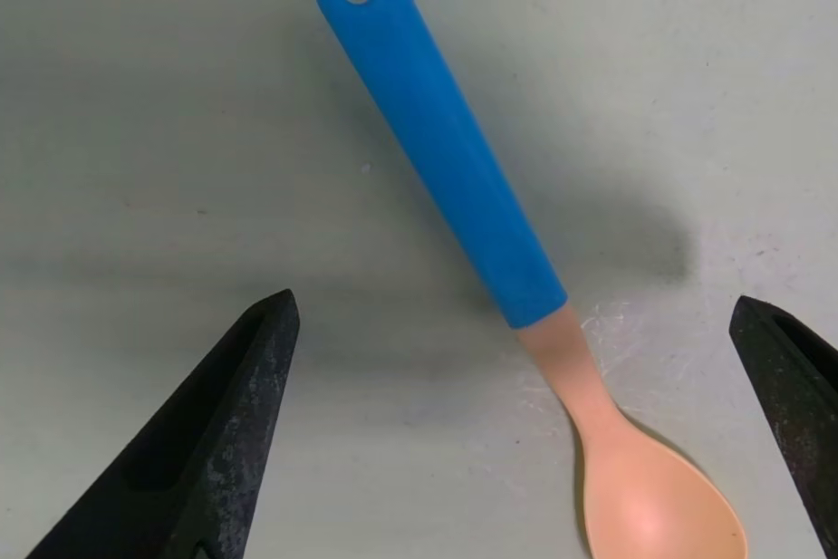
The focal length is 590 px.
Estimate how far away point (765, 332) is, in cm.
10.7
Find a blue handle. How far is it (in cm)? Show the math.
Pixel: (390, 46)
Edges: (415, 168), (479, 130)
Size in the image = sqrt((479 - 415)^2 + (168 - 130)^2) = 74 px
True size: about 1.3 cm
Distance = focal length * true size / size in the image = 590 * 1.3 / 74 = 10.4 cm
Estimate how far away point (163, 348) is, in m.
0.13
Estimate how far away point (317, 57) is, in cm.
11.4
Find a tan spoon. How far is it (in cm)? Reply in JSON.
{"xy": [663, 528], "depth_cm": 15.9}
